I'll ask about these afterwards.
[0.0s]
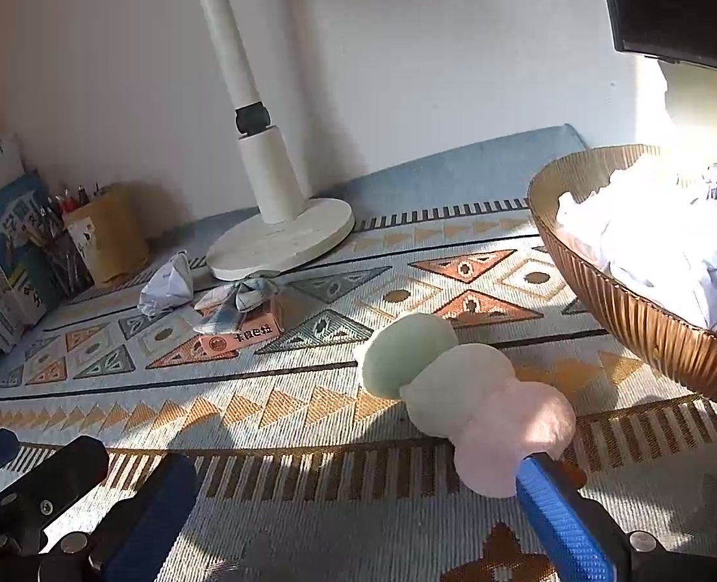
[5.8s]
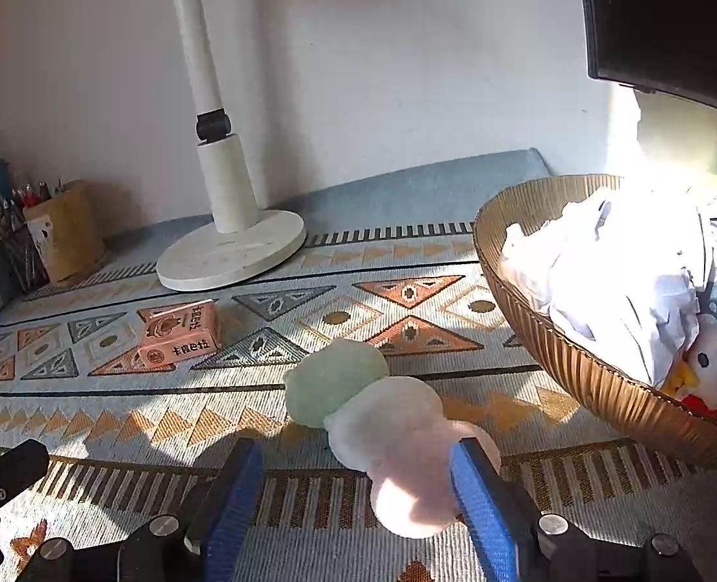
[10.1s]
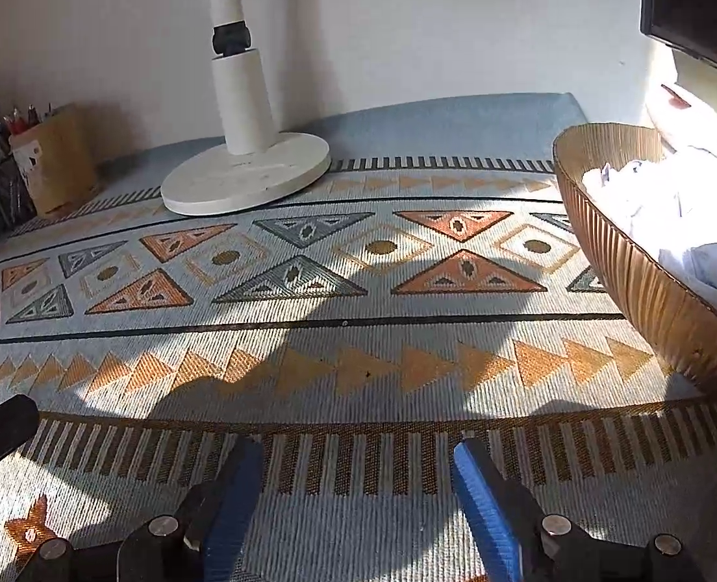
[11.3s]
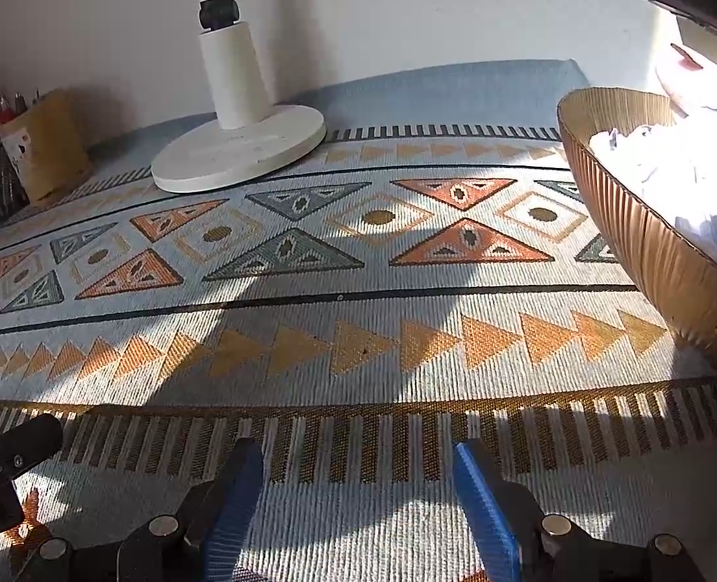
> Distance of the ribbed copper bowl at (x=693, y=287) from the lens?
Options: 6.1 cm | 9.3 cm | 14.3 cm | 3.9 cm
9.3 cm
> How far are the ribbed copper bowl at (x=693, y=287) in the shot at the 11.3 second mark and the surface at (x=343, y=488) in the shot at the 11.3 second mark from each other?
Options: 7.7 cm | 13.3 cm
13.3 cm
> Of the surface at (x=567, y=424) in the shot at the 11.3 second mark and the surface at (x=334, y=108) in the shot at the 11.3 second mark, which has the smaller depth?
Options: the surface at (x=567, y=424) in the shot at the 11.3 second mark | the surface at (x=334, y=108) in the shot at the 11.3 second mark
the surface at (x=567, y=424) in the shot at the 11.3 second mark
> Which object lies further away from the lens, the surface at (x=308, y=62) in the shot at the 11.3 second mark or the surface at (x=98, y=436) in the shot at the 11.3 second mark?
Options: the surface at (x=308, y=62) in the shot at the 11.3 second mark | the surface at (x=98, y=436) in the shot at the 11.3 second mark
the surface at (x=308, y=62) in the shot at the 11.3 second mark
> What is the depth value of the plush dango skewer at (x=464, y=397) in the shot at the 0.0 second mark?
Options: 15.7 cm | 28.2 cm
15.7 cm
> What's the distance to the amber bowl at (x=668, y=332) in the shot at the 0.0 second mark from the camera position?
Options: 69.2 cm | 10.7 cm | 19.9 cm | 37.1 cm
10.7 cm
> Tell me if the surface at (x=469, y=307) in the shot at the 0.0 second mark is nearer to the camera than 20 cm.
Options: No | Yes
No
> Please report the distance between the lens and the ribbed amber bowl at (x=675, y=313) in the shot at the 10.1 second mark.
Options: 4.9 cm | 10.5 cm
10.5 cm
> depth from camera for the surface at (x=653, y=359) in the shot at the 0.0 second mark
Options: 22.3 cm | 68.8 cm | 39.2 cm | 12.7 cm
12.7 cm
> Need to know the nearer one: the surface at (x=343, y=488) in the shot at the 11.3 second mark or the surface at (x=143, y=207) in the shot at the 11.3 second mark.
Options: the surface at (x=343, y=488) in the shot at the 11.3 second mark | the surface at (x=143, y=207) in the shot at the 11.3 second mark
the surface at (x=343, y=488) in the shot at the 11.3 second mark
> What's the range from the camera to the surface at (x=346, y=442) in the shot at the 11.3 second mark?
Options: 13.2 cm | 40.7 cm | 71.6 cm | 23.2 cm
13.2 cm
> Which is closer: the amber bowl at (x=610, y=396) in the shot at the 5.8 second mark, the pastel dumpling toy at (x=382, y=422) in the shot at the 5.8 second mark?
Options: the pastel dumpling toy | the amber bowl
the amber bowl
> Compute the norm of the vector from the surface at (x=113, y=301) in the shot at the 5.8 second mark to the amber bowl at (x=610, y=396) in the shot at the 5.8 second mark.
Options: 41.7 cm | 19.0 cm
41.7 cm
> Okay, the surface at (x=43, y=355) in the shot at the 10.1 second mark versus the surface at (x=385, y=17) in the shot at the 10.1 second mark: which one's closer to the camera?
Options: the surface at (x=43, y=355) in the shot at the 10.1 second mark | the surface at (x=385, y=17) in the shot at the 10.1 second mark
the surface at (x=43, y=355) in the shot at the 10.1 second mark
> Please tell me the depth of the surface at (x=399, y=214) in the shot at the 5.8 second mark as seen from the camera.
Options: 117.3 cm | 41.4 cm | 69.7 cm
41.4 cm
